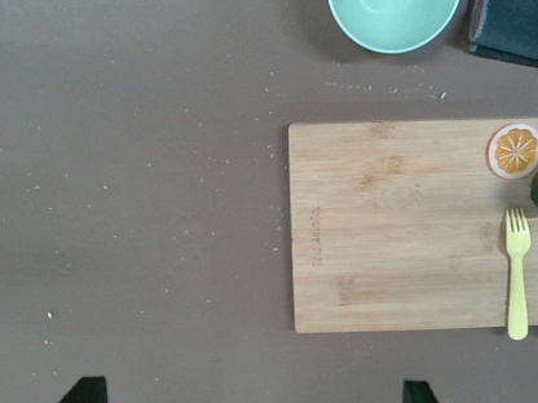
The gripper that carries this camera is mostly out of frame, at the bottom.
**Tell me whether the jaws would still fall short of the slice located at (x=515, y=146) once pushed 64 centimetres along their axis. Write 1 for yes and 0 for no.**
0

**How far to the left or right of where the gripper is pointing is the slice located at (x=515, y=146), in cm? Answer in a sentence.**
In the left-right direction, the slice located at (x=515, y=146) is displaced from the claw by 24.2 centimetres to the right.

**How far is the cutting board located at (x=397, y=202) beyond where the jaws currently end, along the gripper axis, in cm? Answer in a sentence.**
Measured along the approach axis, the fingertips are short of the cutting board located at (x=397, y=202) by 37.0 centimetres.

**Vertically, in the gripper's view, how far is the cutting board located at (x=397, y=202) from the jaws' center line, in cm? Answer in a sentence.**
From the hand camera's perspective, the cutting board located at (x=397, y=202) is offset from the gripper centerline by 2.5 centimetres up.

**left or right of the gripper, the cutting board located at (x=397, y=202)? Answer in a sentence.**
Relative to my fingers, the cutting board located at (x=397, y=202) is on my right.

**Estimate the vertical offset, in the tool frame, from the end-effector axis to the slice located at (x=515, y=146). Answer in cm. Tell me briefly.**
Shift 8.4 centimetres up.

